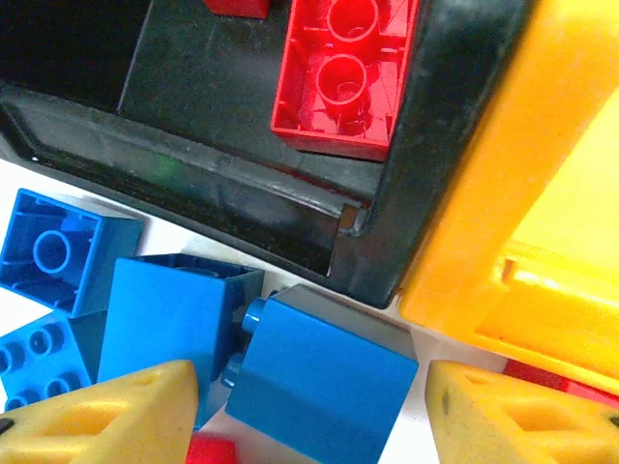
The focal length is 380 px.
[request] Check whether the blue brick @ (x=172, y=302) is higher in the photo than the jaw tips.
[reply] Yes.
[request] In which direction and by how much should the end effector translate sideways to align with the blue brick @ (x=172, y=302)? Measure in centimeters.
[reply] 3.5 cm left, more or less.
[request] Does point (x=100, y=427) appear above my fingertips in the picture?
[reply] No.
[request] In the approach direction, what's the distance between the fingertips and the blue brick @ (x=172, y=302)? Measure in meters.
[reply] 0.011 m from the fingertips.
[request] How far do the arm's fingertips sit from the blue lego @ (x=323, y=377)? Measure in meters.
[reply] It measures 0.006 m.
